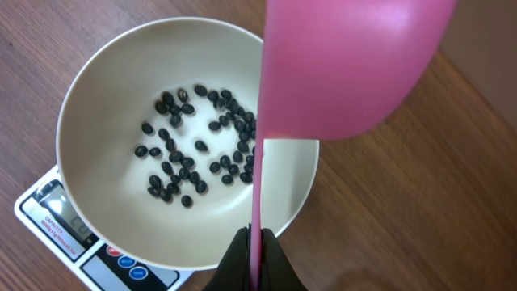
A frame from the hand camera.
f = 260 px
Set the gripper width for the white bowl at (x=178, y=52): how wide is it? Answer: about 5.1 inches
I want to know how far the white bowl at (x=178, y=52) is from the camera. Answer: about 8.0 inches
